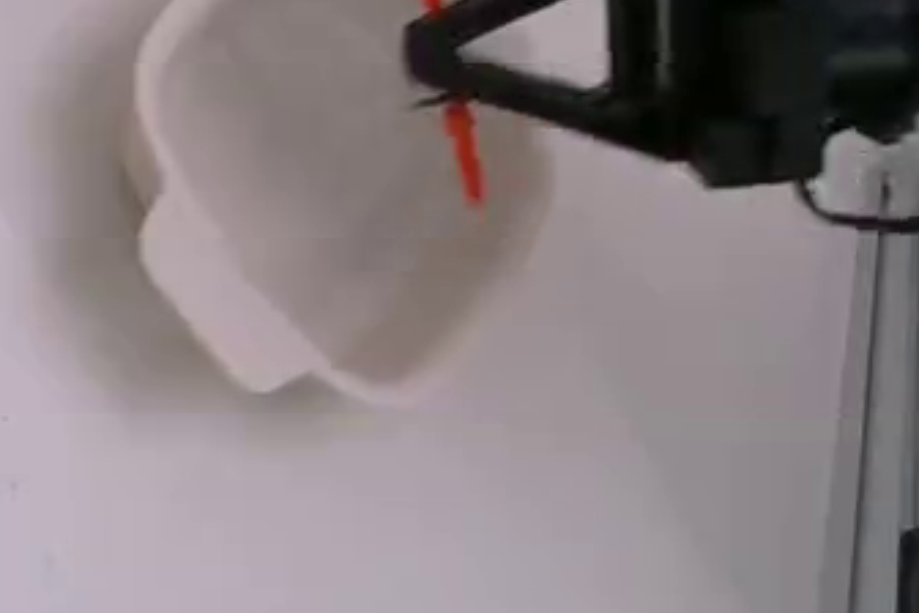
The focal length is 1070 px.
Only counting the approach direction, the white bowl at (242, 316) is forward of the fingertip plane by 17 centimeters.
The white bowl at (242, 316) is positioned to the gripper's left.
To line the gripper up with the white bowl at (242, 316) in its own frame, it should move 4 centimeters to the left and 9 centimeters down.
